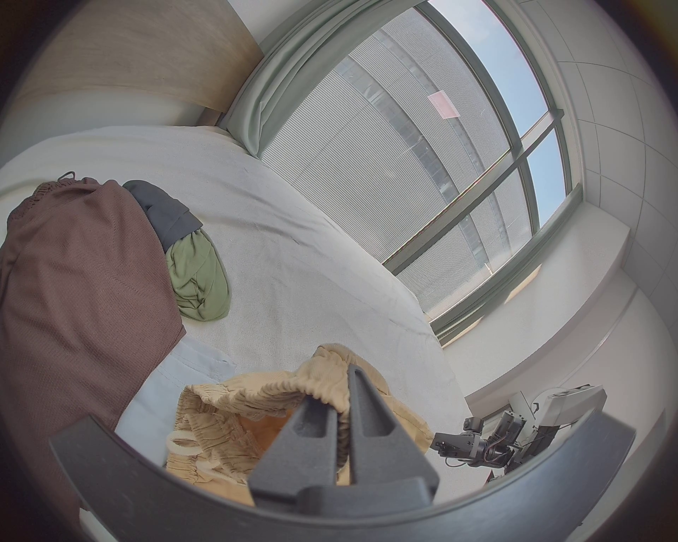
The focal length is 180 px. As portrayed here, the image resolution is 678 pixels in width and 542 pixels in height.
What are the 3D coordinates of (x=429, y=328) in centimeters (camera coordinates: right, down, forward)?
(67.8, 42.8, 125.0)

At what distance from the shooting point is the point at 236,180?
1.734ft

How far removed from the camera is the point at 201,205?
1.081ft

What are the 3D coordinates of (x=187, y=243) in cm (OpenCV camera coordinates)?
(-22.5, -4.1, 22.4)

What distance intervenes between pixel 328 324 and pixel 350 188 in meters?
1.050

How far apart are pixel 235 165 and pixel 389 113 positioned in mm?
1005

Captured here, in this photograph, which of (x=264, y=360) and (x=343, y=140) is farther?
(x=343, y=140)

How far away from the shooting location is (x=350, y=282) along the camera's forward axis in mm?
688

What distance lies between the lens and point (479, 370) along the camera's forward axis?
1424mm

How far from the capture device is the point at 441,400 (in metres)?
0.564

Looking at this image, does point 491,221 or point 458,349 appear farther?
point 458,349

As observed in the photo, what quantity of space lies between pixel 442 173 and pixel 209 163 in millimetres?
1469

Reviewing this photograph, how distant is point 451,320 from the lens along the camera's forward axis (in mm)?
1784

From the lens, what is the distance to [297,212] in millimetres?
766

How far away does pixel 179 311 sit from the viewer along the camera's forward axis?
0.190m

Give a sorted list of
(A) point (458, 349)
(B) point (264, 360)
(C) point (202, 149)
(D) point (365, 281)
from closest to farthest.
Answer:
(B) point (264, 360) < (C) point (202, 149) < (D) point (365, 281) < (A) point (458, 349)

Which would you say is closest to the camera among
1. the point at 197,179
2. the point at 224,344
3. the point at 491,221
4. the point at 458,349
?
the point at 224,344

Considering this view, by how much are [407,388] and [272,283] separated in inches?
18.73

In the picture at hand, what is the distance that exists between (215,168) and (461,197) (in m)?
1.647

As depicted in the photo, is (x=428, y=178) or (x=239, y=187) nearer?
(x=239, y=187)

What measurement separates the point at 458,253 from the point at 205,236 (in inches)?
71.96

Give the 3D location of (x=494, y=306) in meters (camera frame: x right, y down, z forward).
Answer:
(1.709, 0.393, 1.612)

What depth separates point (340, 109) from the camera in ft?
2.945
